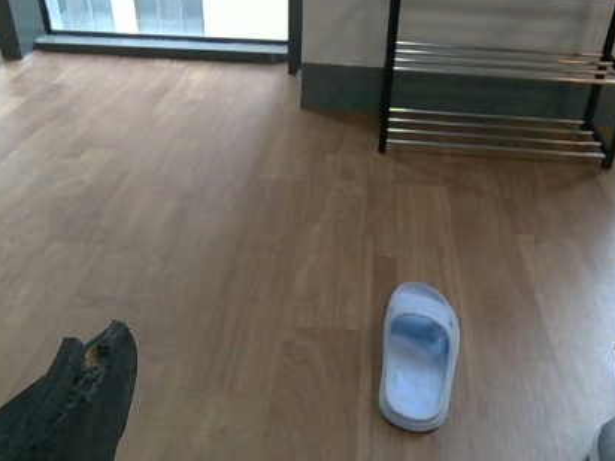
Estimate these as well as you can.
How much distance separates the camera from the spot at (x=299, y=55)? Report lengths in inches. approx. 63.6 in
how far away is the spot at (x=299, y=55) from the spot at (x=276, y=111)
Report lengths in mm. approx. 220 mm
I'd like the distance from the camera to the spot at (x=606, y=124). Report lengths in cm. approx. 138.3 cm
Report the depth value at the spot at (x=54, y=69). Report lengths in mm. approx. 1790 mm
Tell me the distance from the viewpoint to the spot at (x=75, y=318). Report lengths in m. approx. 0.854 m
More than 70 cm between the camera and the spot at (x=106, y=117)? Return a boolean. true
